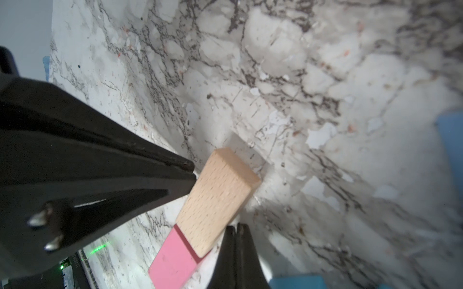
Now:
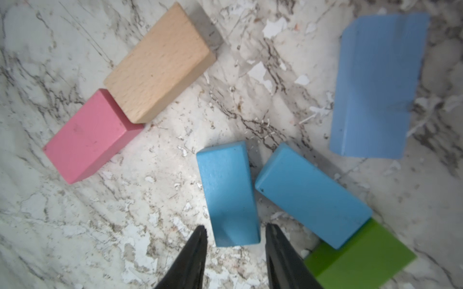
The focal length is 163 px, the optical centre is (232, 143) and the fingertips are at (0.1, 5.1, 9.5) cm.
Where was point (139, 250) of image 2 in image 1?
out of view
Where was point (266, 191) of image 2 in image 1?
out of view
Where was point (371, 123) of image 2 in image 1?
out of view
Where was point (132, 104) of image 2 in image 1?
[197, 241]
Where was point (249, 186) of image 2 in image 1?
out of view
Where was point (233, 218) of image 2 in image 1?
out of view
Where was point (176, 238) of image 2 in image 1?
out of view
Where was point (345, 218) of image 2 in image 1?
out of view
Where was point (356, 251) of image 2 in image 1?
out of view
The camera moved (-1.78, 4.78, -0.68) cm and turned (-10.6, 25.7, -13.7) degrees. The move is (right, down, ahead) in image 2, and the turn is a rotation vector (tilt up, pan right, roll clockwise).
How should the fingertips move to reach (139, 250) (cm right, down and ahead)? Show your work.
Match in image 1: out of view, so can't triangulate
Depth by eye ~ 12.8 cm
Right of the camera ~ -7.4 cm
Down from the camera ~ 7.9 cm
From the fingertips = (right, down, depth) - fingertips = (-7.4, 7.9, 12.8) - (0.1, 5.1, 9.5) = (-7.5, 2.8, 3.3) cm
If I closed now, would that point be between the fingertips? no
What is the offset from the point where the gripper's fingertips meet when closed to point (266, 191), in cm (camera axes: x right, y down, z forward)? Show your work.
Match in image 1: out of view, so can't triangulate
Depth by eye ~ 9.1 cm
Right of the camera ~ 1.9 cm
Down from the camera ~ 2.5 cm
From the fingertips = (right, down, depth) - fingertips = (1.9, 2.5, 9.1) - (0.1, 5.1, 9.5) = (1.8, -2.6, -0.4) cm
If I closed now, would that point be between the fingertips? no
